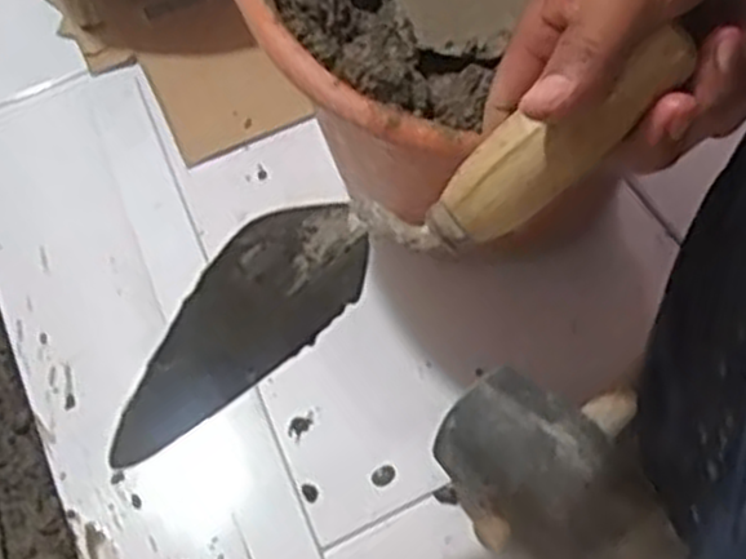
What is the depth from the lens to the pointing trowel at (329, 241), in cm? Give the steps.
Edge pixels: (119, 422), (696, 57)
Real size across the line of sight: about 26.9 cm
Size in pixels = sqrt((696 - 119)^2 + (422 - 57)^2) = 683 px
Focal length: about 990 px
Depth = focal length * real size / size in pixels = 990 * 26.9 / 683 = 39.0 cm
